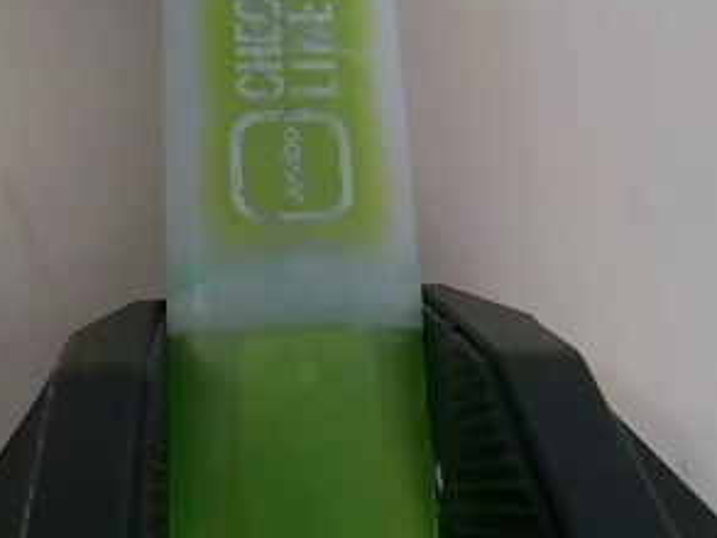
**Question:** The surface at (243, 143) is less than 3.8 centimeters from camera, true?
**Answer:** no

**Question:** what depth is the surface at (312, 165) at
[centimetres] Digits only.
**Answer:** 9.0

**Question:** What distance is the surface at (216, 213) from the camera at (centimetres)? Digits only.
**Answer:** 8.8

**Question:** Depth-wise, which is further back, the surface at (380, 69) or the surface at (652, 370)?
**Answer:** surface at (652, 370)

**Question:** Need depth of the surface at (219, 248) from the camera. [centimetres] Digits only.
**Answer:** 8.7

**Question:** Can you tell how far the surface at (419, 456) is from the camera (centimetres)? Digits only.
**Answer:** 8.7

